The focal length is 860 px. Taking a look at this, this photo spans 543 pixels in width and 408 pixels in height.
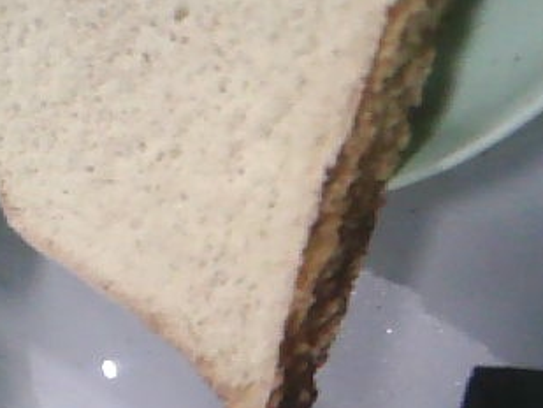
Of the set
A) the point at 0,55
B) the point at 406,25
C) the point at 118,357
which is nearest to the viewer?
the point at 406,25

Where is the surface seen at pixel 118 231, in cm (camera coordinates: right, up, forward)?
(-3.2, -0.6, 17.9)

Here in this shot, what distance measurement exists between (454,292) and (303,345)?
0.039 meters

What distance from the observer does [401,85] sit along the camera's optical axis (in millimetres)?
141

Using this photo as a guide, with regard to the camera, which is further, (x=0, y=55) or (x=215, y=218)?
(x=0, y=55)

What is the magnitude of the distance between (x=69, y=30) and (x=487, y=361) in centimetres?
11.3

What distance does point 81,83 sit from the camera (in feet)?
0.617

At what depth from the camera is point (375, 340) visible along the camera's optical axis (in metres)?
0.189

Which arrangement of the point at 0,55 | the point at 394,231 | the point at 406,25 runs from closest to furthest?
1. the point at 406,25
2. the point at 394,231
3. the point at 0,55

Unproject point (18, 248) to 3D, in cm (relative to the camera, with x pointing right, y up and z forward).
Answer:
(-8.8, -1.6, 29.5)

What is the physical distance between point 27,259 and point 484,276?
0.177 metres

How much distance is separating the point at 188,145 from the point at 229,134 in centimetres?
1.1

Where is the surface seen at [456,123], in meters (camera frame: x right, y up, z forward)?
(0.032, 0.014, 0.153)

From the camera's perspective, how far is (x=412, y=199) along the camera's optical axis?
0.176 metres

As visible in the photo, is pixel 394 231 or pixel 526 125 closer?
pixel 526 125

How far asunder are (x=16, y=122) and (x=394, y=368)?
104mm

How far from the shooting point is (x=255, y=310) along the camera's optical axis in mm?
151

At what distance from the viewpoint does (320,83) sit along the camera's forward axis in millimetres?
144

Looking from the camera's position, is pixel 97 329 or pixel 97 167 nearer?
pixel 97 167

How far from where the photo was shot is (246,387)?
0.501 ft

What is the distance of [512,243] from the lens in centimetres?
16.2

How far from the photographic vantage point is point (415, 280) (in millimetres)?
179
